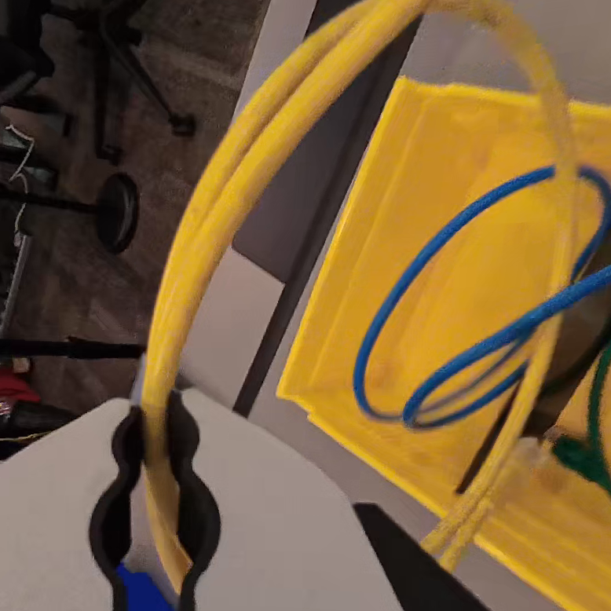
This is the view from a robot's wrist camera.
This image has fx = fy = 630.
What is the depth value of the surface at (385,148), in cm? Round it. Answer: 44
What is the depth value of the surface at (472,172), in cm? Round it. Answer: 49
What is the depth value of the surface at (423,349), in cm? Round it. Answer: 51
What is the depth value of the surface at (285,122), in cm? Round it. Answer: 12
